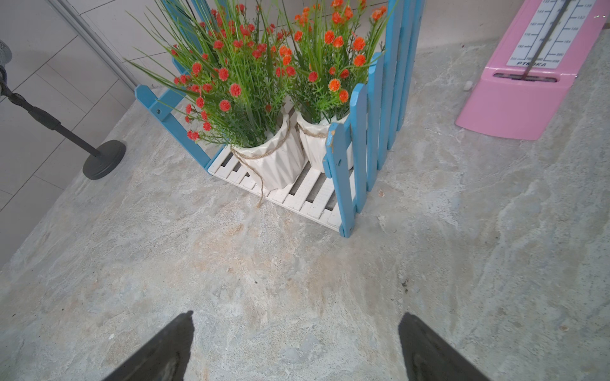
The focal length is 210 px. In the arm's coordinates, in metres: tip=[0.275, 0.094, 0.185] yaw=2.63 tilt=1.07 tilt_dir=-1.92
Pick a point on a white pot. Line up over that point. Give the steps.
White pot: at (314, 144)
Where the gripper would land: (343, 338)
Error right in the picture ≈ -0.006 m
Error up in the picture ≈ 0.196 m
Picture right, in the arm's axes = (cos(yaw), sin(yaw)) = (cos(2.63), sin(2.63)) = (-0.872, 0.490)
Picture up, in the arm's axes = (-sin(yaw), cos(yaw)) = (-0.490, -0.872)
Move = error right × picture right + error up × picture up = -0.006 × (-0.872, 0.490) + 0.196 × (-0.490, -0.872) = (-0.091, -0.174) m
Target = tip + move = (0.275, 0.094) + (-0.091, -0.174) = (0.184, -0.080) m
Distance to move = √((-0.091)² + (-0.174)²) = 0.196 m
Lined up to begin with (within 0.02 m)? 0.196 ≥ 0.02, so no
